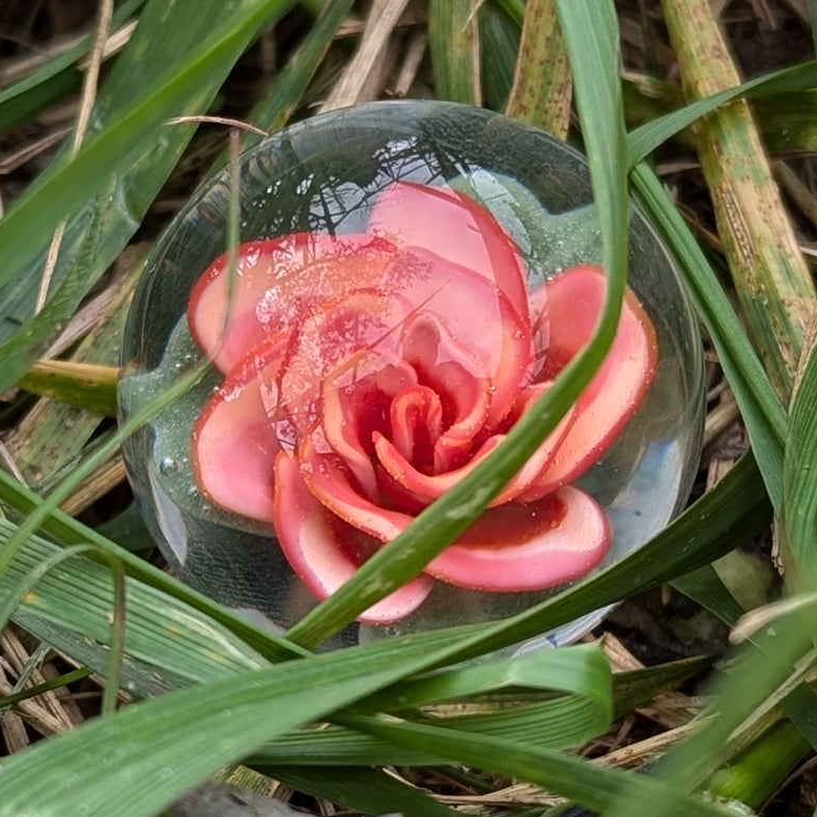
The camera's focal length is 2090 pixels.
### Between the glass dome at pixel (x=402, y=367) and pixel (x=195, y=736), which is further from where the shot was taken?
The glass dome at pixel (x=402, y=367)

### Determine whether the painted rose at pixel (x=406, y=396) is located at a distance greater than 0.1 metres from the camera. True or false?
True

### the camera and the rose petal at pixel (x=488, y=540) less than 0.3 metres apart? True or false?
True

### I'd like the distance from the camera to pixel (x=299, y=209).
Approx. 0.231 metres

